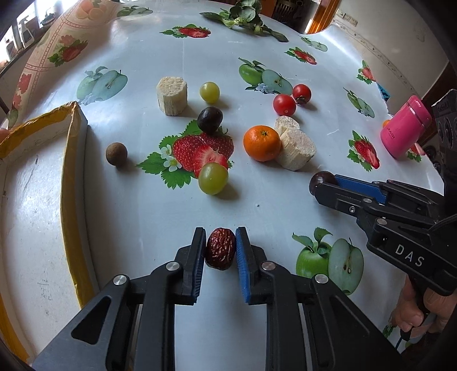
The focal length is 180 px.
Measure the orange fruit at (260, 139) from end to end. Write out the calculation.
True size: about 3.4 cm
Endpoints: (257, 125), (266, 160)
Size in pixels = sqrt((266 - 257)^2 + (160 - 125)^2) = 36 px
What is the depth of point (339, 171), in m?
0.179
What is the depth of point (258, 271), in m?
0.077
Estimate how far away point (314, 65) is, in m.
0.284
